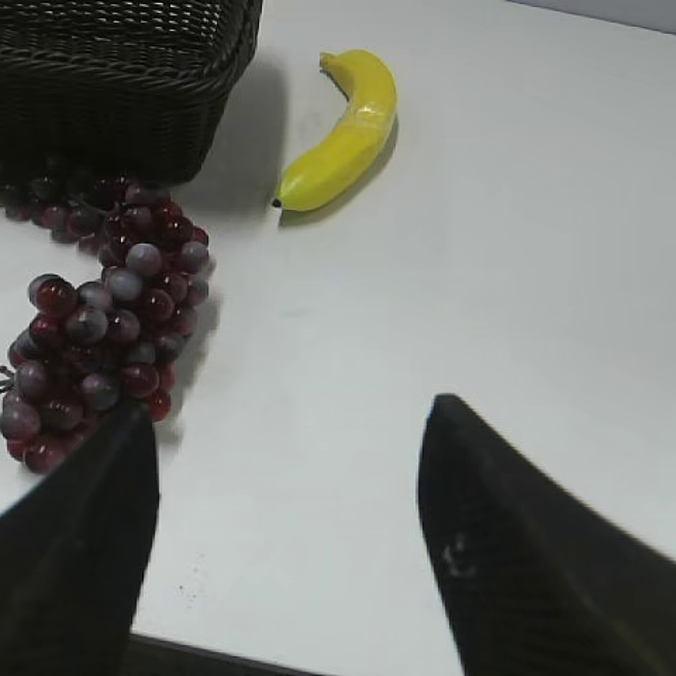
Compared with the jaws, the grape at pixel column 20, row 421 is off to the left.
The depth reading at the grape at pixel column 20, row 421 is thirty-two centimetres.
